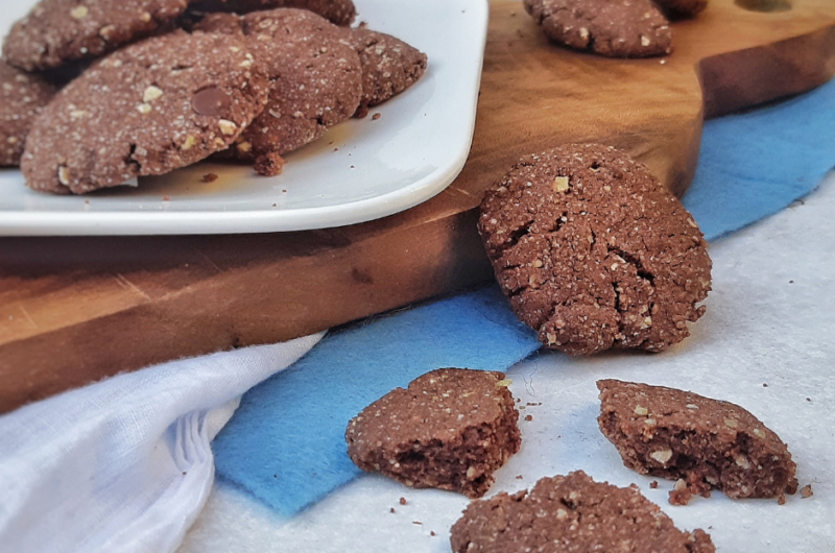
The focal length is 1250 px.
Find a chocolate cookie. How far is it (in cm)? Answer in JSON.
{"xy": [144, 113], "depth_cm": 30.3}
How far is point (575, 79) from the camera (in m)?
0.434
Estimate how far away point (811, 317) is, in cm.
35.9
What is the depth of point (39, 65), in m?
0.302
